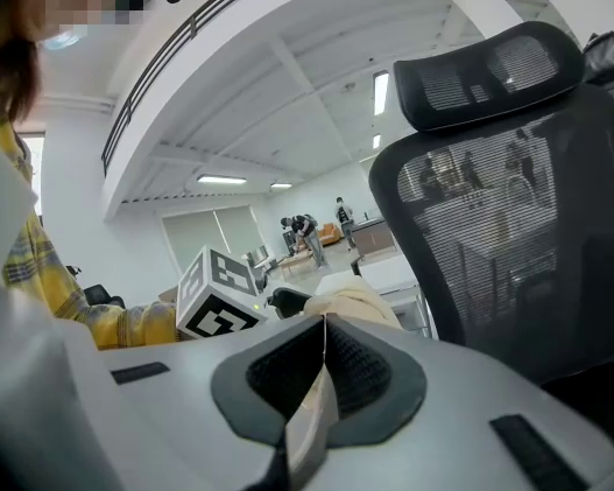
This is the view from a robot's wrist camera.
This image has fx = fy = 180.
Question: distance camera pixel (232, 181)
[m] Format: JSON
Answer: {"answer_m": 3.139}

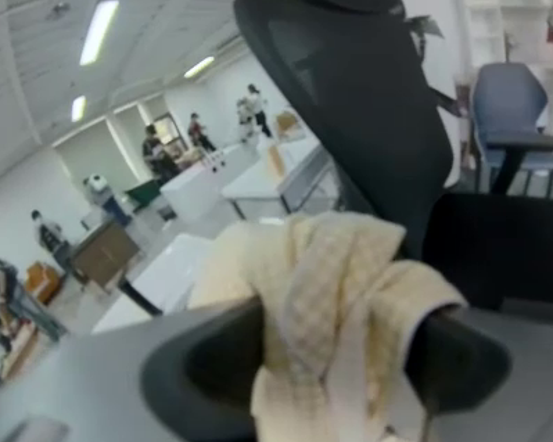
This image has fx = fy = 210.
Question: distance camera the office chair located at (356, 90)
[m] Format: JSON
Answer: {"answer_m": 0.214}

